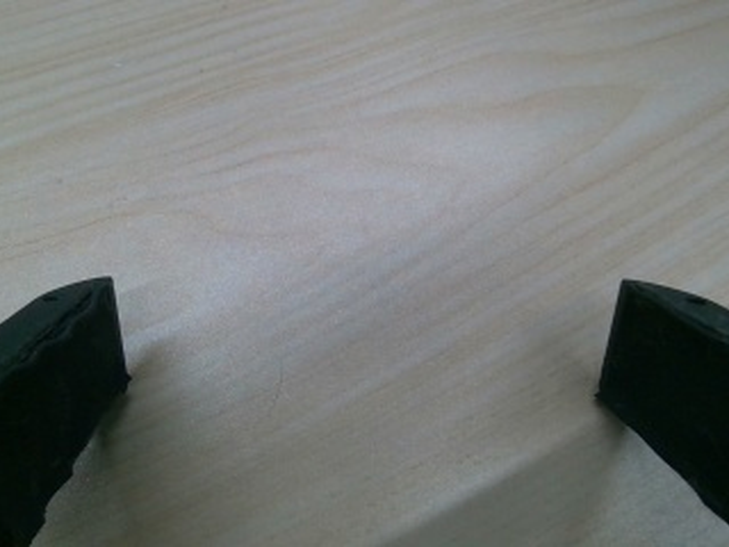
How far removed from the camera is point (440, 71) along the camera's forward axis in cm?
14.0

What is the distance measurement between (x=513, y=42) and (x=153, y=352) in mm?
130

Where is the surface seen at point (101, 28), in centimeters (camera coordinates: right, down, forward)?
(-7.6, -7.1, 13.6)

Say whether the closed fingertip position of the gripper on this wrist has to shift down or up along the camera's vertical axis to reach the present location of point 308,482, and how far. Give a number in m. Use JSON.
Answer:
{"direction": "down", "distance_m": 0.032}

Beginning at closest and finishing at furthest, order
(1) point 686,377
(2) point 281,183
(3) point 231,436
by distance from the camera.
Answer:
(1) point 686,377 < (3) point 231,436 < (2) point 281,183

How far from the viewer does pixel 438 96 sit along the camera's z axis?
136 mm

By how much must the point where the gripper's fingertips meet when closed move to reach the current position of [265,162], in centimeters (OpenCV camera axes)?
(-2.4, -3.5, 0.8)

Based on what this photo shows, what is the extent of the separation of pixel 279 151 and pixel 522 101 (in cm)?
6.8

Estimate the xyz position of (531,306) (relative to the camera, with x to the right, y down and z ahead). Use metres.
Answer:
(0.037, 0.007, 0.113)

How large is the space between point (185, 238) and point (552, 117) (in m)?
0.100

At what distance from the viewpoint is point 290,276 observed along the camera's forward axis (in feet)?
0.360

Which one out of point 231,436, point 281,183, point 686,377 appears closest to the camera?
point 686,377

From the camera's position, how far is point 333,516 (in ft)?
0.299

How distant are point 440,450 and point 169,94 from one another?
0.110 metres

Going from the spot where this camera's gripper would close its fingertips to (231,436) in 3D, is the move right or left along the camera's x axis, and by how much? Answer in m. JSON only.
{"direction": "left", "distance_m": 0.025}

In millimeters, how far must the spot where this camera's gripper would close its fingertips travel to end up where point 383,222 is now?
21

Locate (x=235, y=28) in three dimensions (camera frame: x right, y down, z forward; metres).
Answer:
(-0.038, -0.071, 0.141)

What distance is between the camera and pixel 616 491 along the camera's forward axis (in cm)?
9.9

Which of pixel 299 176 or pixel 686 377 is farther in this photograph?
pixel 299 176

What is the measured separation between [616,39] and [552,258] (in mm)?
79

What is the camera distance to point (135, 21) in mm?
138

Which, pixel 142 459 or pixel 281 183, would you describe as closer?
pixel 142 459

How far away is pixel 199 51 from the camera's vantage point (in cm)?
13.6

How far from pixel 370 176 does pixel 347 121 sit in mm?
18

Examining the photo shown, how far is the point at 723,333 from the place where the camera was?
0.070 meters

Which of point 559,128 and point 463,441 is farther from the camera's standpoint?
point 559,128

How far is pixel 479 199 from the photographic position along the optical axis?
123mm
